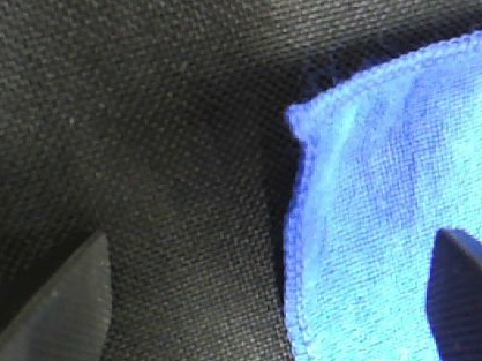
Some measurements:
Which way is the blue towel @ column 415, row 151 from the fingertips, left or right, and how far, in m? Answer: right: 0.035m
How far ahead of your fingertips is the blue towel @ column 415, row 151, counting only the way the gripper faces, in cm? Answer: roughly 2.1cm
